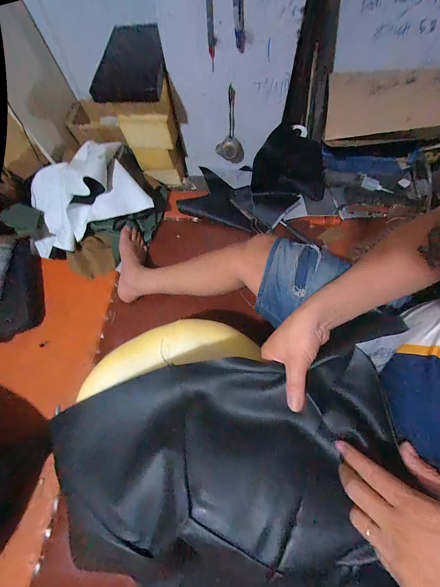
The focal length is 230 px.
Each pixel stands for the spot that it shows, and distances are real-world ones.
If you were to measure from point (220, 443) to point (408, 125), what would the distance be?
37.43 inches

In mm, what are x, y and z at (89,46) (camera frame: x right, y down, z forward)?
(-396, -747, 706)

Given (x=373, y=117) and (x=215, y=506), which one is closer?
(x=215, y=506)

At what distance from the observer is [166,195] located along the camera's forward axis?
85.5 cm

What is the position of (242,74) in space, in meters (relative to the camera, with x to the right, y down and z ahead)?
(0.060, -0.580, 0.615)

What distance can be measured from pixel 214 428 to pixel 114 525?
0.191m

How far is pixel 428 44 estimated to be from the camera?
2.015 ft

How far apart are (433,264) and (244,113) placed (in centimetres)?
77.2

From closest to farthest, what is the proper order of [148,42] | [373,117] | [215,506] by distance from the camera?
[215,506]
[148,42]
[373,117]

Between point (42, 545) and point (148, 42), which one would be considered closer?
point (42, 545)

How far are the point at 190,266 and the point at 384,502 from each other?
527 mm

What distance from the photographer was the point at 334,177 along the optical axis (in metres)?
0.804

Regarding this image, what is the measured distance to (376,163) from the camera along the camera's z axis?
0.774m

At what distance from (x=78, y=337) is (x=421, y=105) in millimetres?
1218

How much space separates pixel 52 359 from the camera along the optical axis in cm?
67.9

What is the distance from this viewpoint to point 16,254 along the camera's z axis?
73.7 centimetres

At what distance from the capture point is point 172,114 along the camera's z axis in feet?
2.304

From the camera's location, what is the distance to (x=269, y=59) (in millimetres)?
630

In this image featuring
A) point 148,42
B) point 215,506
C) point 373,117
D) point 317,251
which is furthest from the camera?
point 373,117

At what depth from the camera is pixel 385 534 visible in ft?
0.718

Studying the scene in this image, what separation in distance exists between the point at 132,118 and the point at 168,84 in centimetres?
14.7

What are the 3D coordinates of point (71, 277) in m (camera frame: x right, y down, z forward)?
(-0.485, -0.052, 0.759)

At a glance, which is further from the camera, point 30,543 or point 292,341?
point 30,543
